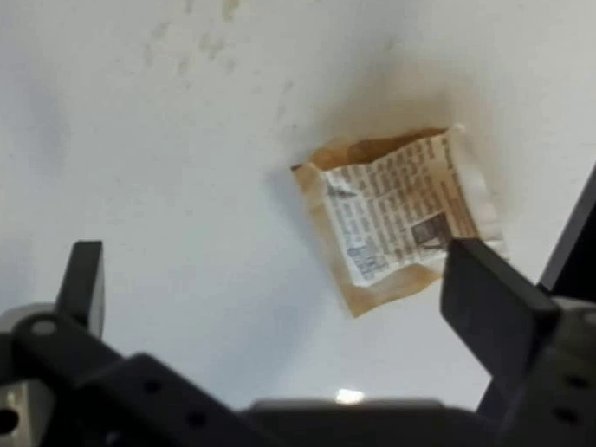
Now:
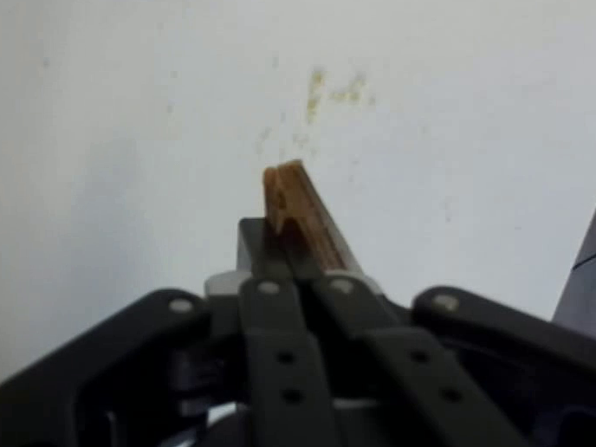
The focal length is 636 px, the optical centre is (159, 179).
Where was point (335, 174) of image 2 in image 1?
[260, 101]
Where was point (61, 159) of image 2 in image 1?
out of view
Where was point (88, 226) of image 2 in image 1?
out of view
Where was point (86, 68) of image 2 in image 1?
out of view
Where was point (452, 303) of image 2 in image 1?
on the gripper
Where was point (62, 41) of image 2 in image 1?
out of view
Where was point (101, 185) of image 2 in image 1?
out of view
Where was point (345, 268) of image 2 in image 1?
on the gripper
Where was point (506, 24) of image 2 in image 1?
out of view
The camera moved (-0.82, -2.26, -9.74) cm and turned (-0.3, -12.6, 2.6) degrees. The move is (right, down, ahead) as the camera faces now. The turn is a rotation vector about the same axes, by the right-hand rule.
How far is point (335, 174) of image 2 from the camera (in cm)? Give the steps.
In image 1: (260, 101)
Lens distortion: small
Without the rotation = (260, 101) rotated by (0.3, 12.6, -2.6) degrees = (407, 85)
Shift in y = 85 - 174 = -89 px
Pixels from centre = 85 - 179 = -94 px
Depth = (focal length * move down - pixels from centre * move ahead) / shift = (636 * (-2.26) - (-94) * (-9.74)) / (-89) = (-1437.36 - 915.56) / (-89) = -2352.92 / (-89) = 26.4 cm
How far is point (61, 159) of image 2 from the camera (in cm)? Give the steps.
In image 1: out of view, so can't triangulate
Depth by eye ~ 28.4 cm
